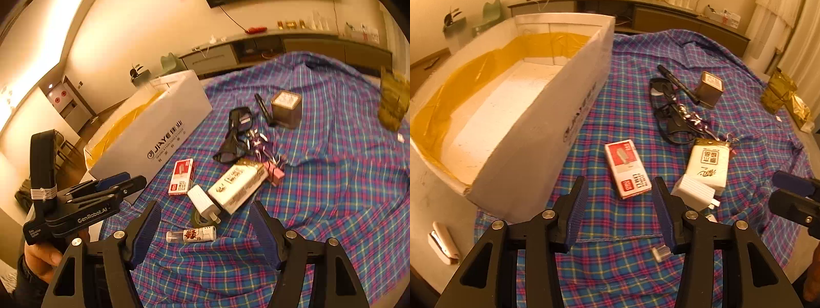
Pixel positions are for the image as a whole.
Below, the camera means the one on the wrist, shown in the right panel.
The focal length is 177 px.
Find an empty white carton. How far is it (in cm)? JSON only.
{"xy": [541, 105], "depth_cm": 11.7}
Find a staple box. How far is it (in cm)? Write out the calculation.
Position in the image: (627, 170)
Edge pixels: (611, 172), (642, 163)
Apparent span = √((642 − 611)² + (172 − 163)²) = 32 px
Actual span ≈ 3.8 cm
Depth = focal length × actual span ÷ apparent span = 177 × 3.8 ÷ 32 = 21.0 cm
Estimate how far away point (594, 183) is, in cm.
20.3
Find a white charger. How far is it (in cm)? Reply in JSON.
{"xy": [692, 191], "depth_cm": 16.8}
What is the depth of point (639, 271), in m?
0.142
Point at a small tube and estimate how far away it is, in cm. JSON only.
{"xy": [661, 253], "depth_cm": 15.4}
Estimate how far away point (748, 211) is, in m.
0.160
